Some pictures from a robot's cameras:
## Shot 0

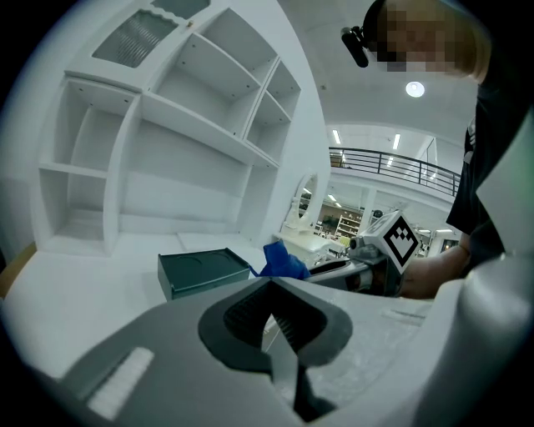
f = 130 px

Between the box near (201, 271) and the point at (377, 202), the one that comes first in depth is the box near (201, 271).
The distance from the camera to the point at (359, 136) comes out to 12ft.
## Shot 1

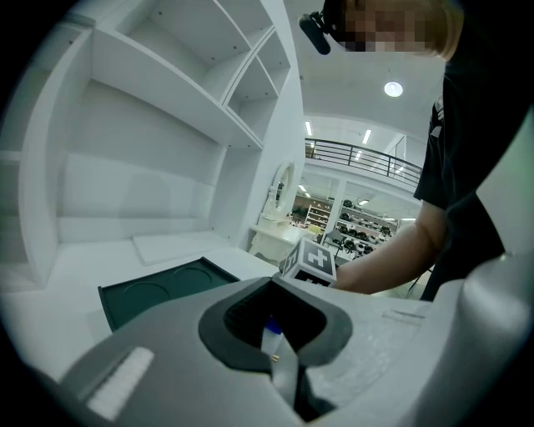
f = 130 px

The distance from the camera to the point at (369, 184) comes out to 11ft.
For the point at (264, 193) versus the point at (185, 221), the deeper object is the point at (264, 193).
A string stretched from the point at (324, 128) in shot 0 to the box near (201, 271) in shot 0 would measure 7ft.
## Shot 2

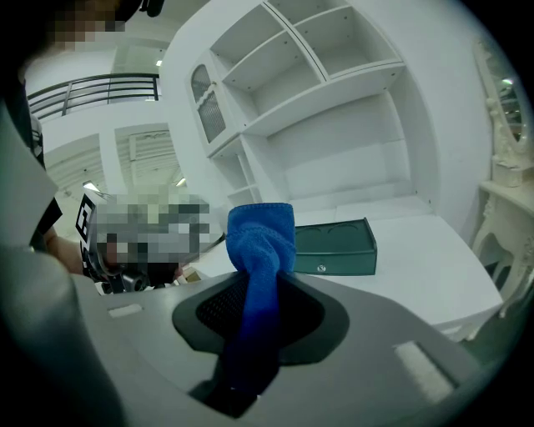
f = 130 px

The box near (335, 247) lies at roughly 1ft from the camera.
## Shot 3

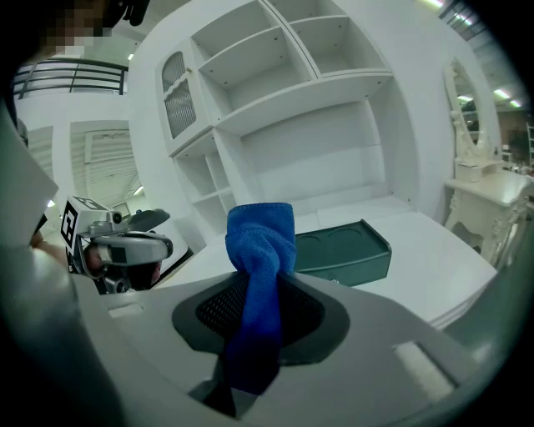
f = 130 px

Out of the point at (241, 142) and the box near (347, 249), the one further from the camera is the point at (241, 142).
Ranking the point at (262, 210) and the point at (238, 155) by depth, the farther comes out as the point at (238, 155).
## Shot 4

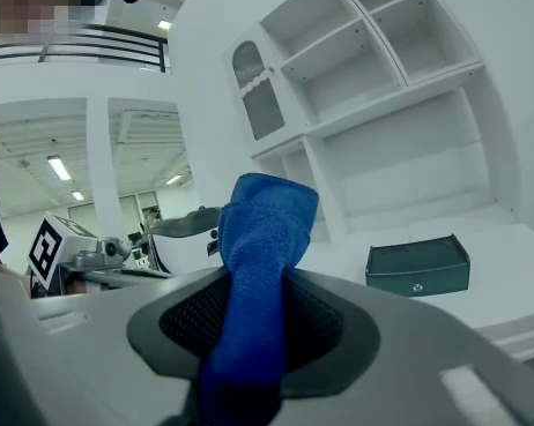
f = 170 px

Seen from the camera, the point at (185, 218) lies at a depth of 3ft.
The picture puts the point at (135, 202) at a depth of 13ft.
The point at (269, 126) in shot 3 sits 2ft from the camera.
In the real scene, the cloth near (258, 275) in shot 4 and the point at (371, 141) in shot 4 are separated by 3ft, point to point.
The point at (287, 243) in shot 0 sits 4ft from the camera.
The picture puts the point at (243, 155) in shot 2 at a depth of 3ft.
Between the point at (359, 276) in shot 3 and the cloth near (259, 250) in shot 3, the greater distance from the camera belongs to the point at (359, 276) in shot 3.
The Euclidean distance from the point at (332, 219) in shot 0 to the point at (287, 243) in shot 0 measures 15ft.
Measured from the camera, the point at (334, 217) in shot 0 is 16ft away.
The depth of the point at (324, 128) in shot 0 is 5ft.
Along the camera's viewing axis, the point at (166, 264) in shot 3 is 2ft out.
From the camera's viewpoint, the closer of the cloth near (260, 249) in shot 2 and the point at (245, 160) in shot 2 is the cloth near (260, 249) in shot 2.
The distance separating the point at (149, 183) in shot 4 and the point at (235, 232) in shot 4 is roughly 17ft.
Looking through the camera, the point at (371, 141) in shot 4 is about 2ft away.
